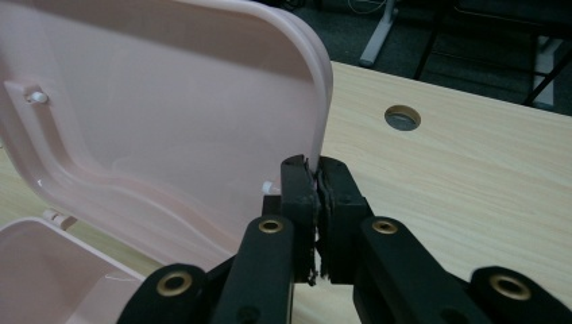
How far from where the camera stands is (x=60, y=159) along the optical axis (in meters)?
0.23

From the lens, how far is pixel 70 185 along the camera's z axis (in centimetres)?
22.6

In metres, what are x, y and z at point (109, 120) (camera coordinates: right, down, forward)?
(-0.123, -0.029, 0.204)

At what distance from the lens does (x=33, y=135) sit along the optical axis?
8.39 inches

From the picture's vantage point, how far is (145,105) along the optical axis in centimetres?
18.7

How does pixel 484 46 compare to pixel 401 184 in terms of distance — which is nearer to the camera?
pixel 401 184

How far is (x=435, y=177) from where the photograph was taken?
359 mm

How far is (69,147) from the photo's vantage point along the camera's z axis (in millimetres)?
226

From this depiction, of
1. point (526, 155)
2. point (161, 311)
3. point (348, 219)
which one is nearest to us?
point (161, 311)

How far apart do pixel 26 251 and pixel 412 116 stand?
45.8 centimetres

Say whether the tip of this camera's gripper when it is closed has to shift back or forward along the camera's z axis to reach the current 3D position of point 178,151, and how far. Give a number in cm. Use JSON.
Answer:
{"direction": "forward", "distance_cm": 7.9}

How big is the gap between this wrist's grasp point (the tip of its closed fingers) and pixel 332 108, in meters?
0.34

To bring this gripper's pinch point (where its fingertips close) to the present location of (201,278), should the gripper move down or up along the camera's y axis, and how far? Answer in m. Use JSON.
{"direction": "down", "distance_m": 0.017}

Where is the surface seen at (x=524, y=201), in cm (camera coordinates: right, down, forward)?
(27.5, 4.6, 33.5)

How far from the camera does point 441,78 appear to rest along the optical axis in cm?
138.0

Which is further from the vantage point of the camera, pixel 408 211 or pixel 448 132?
pixel 448 132

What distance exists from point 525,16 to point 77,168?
124.0 centimetres

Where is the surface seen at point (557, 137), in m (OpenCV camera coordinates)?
(0.359, -0.032, 0.384)

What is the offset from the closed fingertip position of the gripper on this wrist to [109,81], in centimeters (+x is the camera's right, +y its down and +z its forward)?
(-12.3, -5.9, 7.8)

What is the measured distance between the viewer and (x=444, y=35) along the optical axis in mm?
1544

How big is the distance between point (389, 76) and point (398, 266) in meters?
0.46

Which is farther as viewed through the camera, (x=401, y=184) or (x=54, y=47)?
(x=401, y=184)

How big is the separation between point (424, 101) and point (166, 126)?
37.8 centimetres

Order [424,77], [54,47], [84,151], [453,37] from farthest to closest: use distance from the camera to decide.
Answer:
[453,37] → [424,77] → [84,151] → [54,47]

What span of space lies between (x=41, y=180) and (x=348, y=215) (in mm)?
250

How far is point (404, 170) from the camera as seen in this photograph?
367 millimetres

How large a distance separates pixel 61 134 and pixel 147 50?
11.3 centimetres
